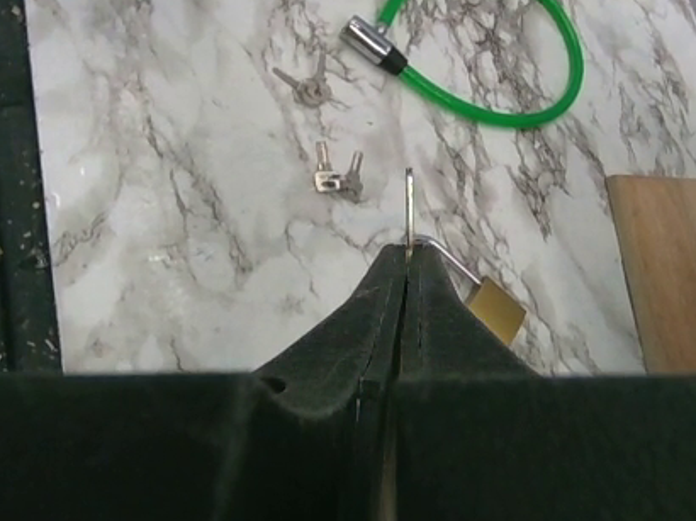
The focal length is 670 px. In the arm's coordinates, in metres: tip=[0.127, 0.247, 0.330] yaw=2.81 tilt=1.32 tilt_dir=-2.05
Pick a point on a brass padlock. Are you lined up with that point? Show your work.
Brass padlock: at (493, 304)
Where the gripper would land if lowered vertically: (172, 390)
Offset right in the picture ≈ 0.225 m
Offset up in the picture ≈ 0.071 m
Picture right, in the arm's axes = (cos(yaw), sin(yaw)) = (cos(2.81), sin(2.81)) = (-0.946, 0.326)
Picture up, in the arm's axes = (-sin(yaw), cos(yaw)) = (-0.326, -0.946)
Move = offset right × picture right + offset up × picture up = 0.225 × (-0.946, 0.326) + 0.071 × (-0.326, -0.946) = (-0.236, 0.006) m
Target = tip + move = (0.127, 0.247) + (-0.236, 0.006) = (-0.109, 0.253) m
Distance to move = √((-0.236)² + 0.006²) = 0.236 m
Lined up (within 0.02 m)? 0.236 ≥ 0.02, so no
